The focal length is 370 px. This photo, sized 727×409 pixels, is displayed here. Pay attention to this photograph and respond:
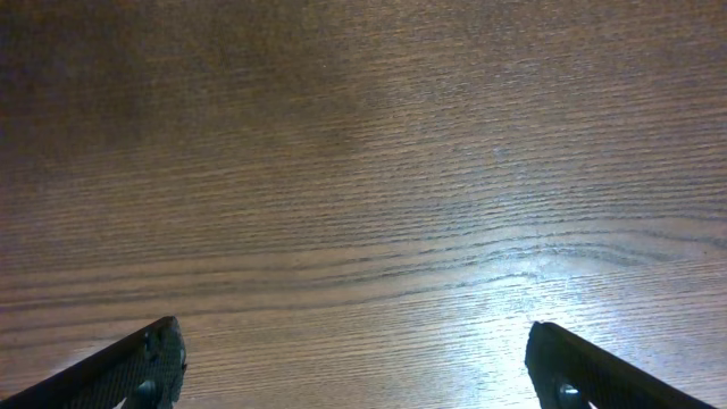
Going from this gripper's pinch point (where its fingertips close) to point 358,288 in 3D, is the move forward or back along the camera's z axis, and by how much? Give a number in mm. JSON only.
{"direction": "forward", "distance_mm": 77}

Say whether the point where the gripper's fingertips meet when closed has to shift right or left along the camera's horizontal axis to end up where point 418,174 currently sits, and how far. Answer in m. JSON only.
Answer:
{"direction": "right", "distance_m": 0.026}

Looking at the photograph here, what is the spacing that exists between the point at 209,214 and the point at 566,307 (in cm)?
17.3

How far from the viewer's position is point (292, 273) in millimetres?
170

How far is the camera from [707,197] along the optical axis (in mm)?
167

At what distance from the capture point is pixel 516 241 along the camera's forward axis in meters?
0.17

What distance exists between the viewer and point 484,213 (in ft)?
0.54

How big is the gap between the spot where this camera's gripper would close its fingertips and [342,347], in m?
0.09

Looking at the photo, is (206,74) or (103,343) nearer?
(206,74)

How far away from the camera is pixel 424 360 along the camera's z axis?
18.1cm

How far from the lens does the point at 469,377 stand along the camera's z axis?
18.4 centimetres

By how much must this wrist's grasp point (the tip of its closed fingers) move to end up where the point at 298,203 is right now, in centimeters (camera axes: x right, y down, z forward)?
(-2.7, -3.4, 6.8)

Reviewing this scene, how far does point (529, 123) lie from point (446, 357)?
4.60 inches

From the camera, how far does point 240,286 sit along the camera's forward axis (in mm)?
171

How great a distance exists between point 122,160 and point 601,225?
0.22 m

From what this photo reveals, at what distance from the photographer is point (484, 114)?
6.17 inches

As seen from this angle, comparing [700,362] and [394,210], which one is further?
[700,362]

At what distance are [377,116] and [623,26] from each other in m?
0.11

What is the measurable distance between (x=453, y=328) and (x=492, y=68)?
12.0 centimetres

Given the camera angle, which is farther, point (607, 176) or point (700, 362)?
point (700, 362)

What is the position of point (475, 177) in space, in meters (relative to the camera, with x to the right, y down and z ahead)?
(0.051, -0.011, 0.162)

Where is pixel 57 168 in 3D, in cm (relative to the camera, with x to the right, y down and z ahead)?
(-13.0, -1.5, 15.7)

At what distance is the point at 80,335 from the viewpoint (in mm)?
174

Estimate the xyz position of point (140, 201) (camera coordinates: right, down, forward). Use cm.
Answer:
(-9.7, -0.1, 16.1)

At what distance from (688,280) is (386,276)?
5.74 inches
